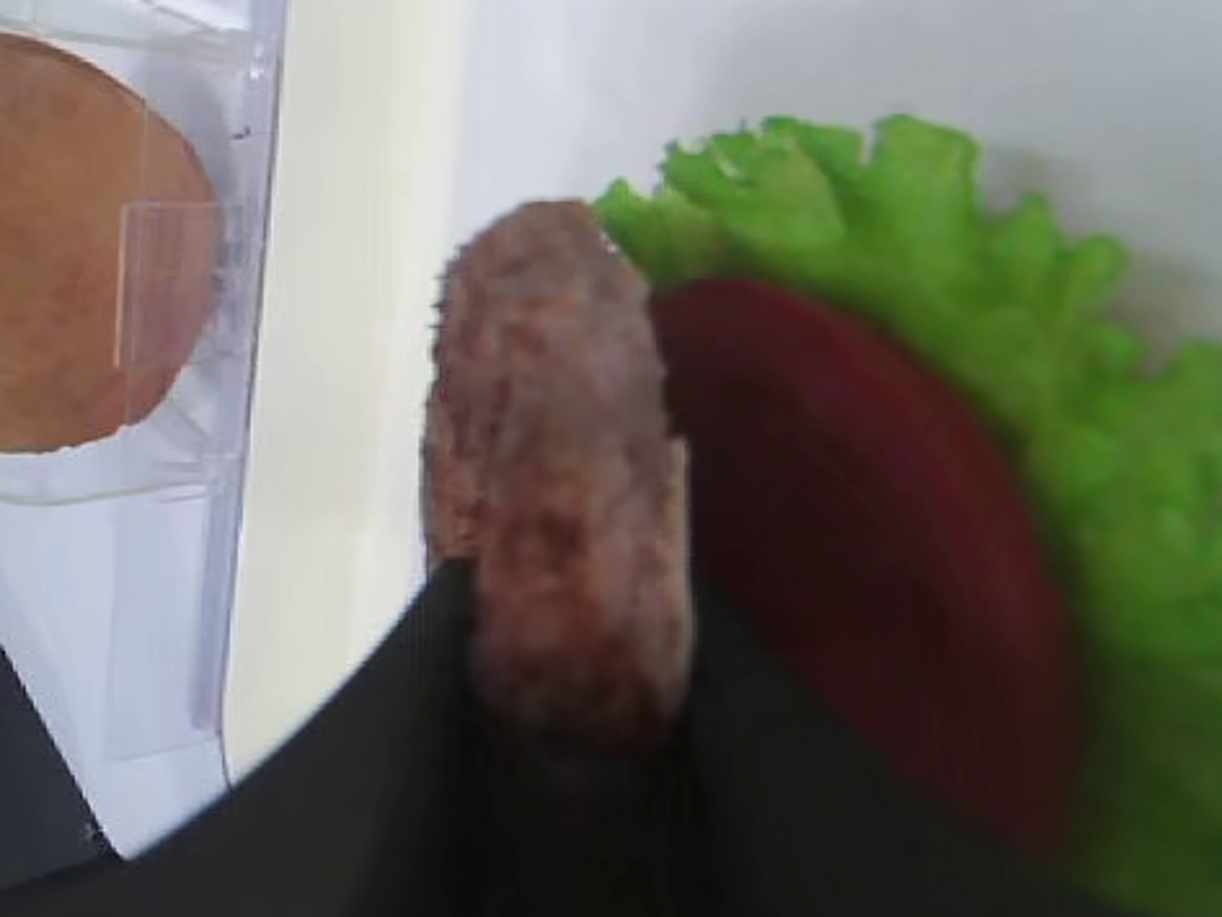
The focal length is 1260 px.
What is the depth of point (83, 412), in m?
0.282
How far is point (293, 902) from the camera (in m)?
0.063
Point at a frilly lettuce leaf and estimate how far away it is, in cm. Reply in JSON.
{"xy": [1091, 510], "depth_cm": 11.4}
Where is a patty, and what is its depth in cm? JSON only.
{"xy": [554, 476], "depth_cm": 8.7}
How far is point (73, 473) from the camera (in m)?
0.416
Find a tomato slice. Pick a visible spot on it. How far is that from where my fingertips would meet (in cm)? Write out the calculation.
Where the fingertips would meet: at (576, 622), depth ≈ 12.2 cm
Tomato slice: at (871, 543), depth ≈ 12.5 cm
Forward = object depth − fingertip depth = 12.5 − 12.2 = 0.3 cm
Right of the fingertips ≈ 2.9 cm
Down from the fingertips ≈ -0.7 cm
Total distance = √(forward² + right² + down²) = √(0.3² + 2.9² + (-0.7)²) = 3.0 cm
